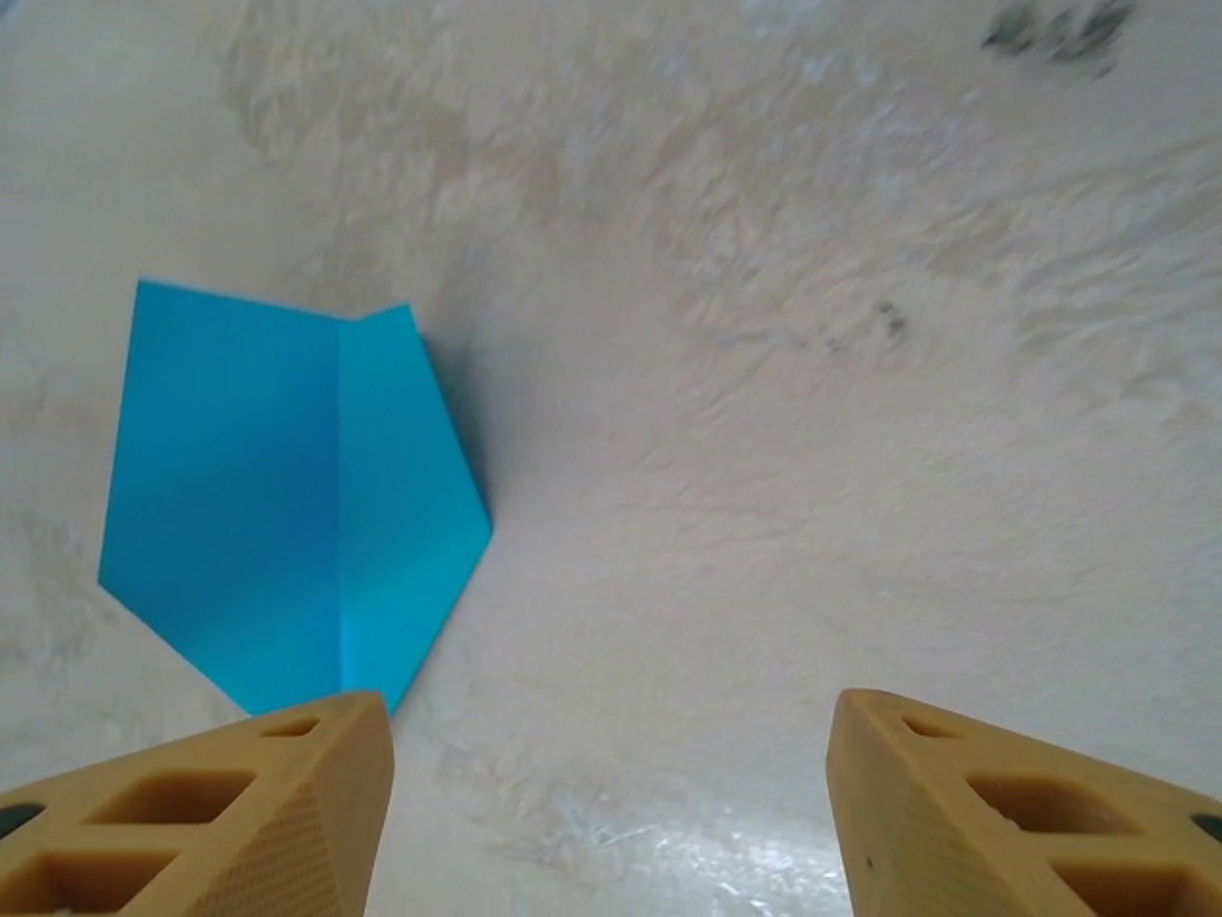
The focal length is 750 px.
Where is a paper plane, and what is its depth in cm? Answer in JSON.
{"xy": [285, 497], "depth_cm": 27.2}
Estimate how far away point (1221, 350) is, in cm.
16.0
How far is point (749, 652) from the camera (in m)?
0.22
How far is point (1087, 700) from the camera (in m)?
0.17
